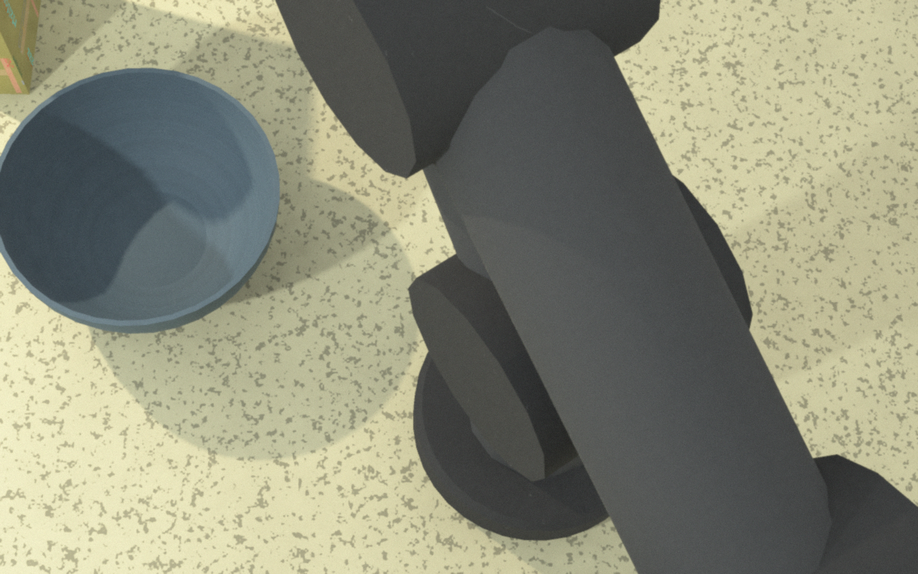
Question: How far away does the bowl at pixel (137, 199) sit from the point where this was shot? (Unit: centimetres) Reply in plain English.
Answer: The range from the camera to the bowl at pixel (137, 199) is 79.6 centimetres.

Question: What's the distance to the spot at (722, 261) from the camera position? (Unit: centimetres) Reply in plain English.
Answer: The range from the camera to the spot at (722, 261) is 56.6 centimetres.

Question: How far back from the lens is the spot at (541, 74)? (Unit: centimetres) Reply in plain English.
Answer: The distance from the camera to the spot at (541, 74) comes out to 47.8 centimetres.

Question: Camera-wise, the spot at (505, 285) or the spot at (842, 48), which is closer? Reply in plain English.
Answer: Of the spot at (505, 285) and the spot at (842, 48), the camera is closer to the spot at (505, 285).

